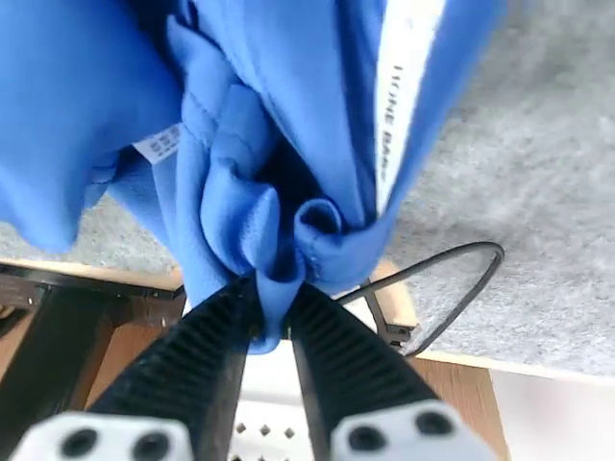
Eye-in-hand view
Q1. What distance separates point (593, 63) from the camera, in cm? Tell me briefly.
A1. I'd estimate 12.9 centimeters.

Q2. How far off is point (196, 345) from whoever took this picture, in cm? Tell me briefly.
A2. Somewhere near 10.0 centimeters.

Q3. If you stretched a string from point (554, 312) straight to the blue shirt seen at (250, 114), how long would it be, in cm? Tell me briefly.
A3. Roughly 19.9 centimeters.

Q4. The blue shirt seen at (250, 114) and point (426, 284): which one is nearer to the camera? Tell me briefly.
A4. Should be the blue shirt seen at (250, 114).

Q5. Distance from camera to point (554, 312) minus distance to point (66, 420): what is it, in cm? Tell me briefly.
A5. It's 15.5 centimeters deeper.

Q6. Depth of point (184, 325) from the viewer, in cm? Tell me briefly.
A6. 10.6 centimeters from the camera.

